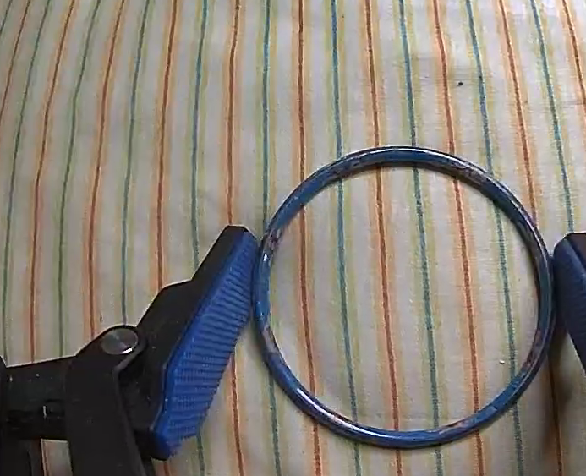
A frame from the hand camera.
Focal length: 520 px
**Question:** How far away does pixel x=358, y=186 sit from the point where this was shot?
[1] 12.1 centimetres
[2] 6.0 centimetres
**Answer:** [1]

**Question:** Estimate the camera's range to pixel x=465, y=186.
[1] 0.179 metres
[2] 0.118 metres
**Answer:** [2]

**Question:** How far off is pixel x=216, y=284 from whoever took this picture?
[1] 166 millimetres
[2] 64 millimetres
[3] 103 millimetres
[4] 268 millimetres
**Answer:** [3]

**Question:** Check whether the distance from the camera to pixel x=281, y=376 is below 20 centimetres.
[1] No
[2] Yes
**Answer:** [2]

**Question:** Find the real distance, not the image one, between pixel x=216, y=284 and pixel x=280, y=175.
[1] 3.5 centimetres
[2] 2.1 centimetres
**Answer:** [1]

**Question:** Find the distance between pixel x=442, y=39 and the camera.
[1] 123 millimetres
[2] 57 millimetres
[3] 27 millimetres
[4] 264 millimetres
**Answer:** [1]

